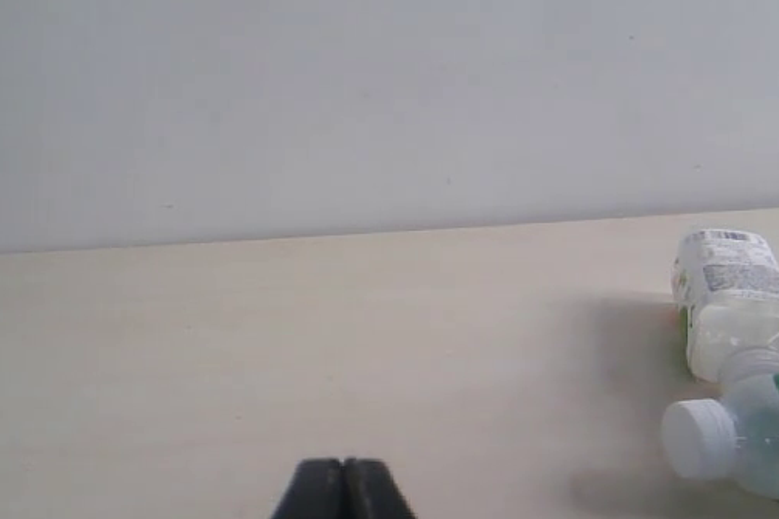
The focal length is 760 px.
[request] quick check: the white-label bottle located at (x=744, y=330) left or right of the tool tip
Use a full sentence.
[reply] Aligning the TCP with the white-label bottle located at (x=744, y=330) requires a shift to the right.
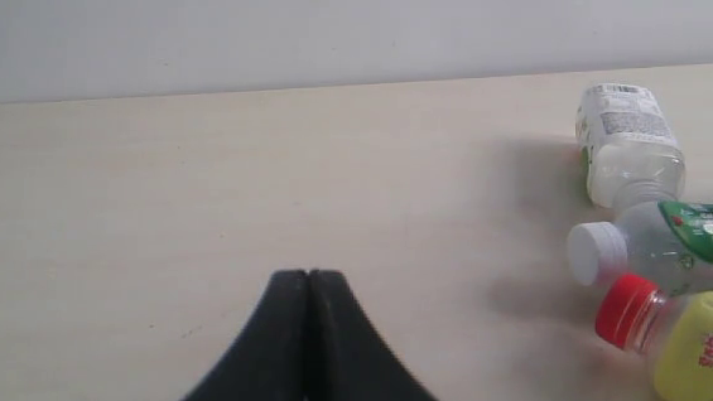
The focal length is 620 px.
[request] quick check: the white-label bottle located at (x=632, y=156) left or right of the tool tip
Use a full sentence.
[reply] Aligning the TCP with the white-label bottle located at (x=632, y=156) requires a shift to the right.
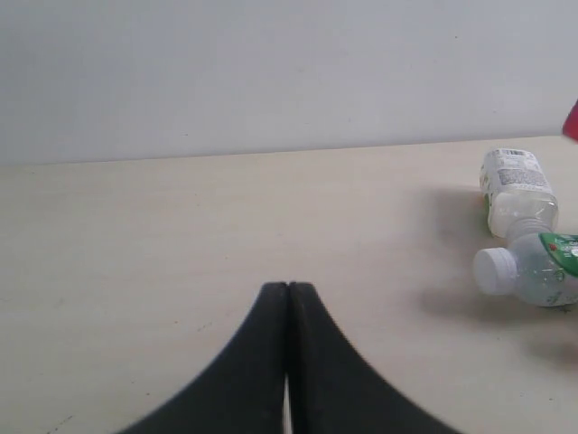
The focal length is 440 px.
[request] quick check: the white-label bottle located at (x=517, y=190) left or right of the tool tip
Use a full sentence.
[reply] Aligning the TCP with the white-label bottle located at (x=517, y=190) requires a shift to the right.
